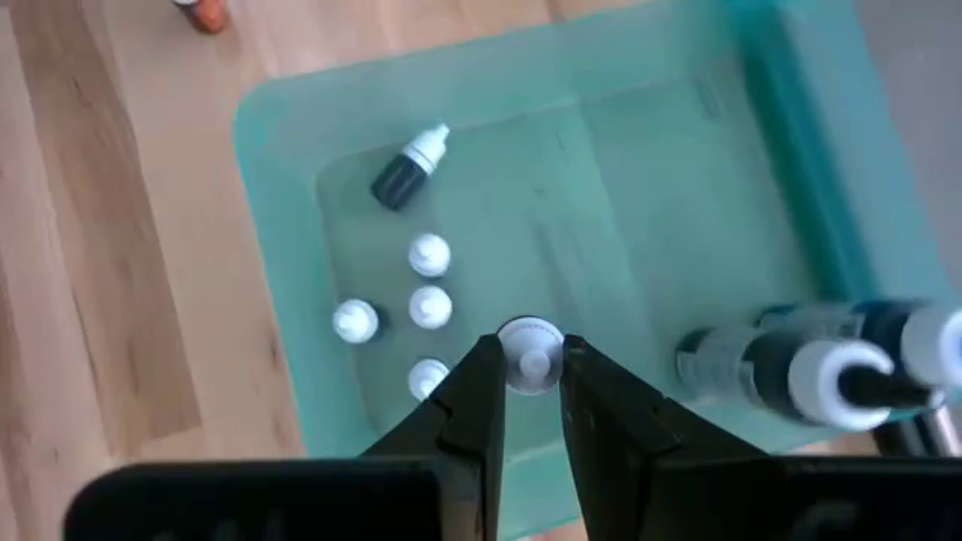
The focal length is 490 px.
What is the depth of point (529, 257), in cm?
24.8
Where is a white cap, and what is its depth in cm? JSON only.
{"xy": [528, 358], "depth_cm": 10.1}
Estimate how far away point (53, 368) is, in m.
0.23
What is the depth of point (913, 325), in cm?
16.2
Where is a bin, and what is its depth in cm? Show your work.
Position in the image: (511, 196)
Opposite edges: (278, 317), (911, 185)
Size in the image = sqrt((911 - 278)^2 + (317 - 185)^2) = 647 px
True size: about 33.4 cm
Depth = focal length * true size / size in the image = 490 * 33.4 / 647 = 25.3 cm
